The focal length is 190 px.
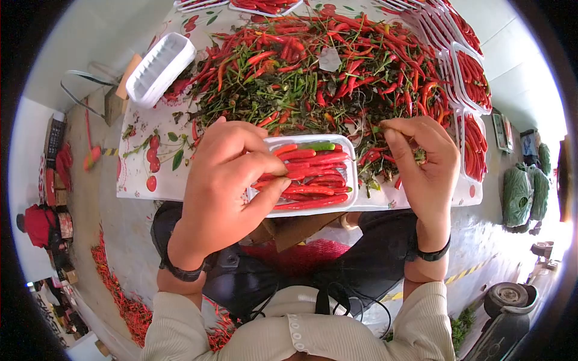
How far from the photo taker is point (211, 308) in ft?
2.319

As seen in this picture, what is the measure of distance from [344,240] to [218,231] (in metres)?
0.683

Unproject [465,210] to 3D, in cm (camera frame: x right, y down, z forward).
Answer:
(108.9, 18.0, 72.7)

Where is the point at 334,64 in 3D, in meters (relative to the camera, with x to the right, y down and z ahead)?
(0.058, -0.150, 0.196)

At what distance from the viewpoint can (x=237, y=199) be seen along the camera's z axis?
0.136 metres

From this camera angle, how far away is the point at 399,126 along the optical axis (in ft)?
0.485

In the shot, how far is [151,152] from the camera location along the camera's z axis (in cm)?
23.8

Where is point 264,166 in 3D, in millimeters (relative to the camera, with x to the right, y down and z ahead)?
(-20, -13, 148)

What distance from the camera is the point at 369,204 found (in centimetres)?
23.7

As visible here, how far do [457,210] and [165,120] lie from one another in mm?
1301

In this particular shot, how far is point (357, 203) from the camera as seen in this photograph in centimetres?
23.6

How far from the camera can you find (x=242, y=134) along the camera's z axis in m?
0.144

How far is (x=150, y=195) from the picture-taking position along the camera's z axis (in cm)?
23.4

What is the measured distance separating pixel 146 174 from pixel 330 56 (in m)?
0.327

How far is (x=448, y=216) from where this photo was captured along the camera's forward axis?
0.154m
